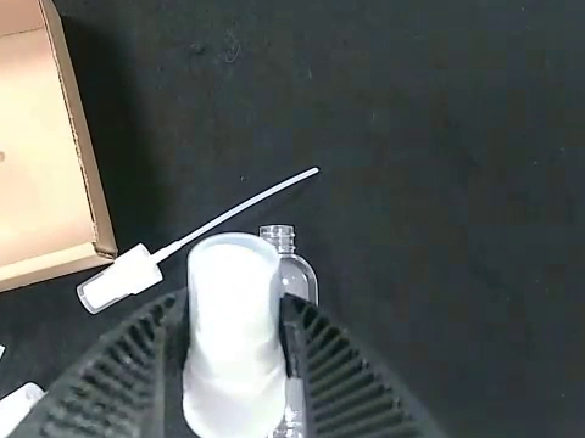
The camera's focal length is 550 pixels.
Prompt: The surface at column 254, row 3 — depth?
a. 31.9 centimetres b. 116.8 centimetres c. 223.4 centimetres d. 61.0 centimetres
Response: a. 31.9 centimetres

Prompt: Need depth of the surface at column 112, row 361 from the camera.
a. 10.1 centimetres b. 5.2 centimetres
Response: a. 10.1 centimetres

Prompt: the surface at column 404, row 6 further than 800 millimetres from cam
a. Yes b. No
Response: b. No

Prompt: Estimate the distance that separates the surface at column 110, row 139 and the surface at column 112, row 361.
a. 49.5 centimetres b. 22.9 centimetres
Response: b. 22.9 centimetres

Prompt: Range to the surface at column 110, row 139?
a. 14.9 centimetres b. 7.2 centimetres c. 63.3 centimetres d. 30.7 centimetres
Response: d. 30.7 centimetres

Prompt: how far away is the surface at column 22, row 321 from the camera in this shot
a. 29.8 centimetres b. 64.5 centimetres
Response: a. 29.8 centimetres

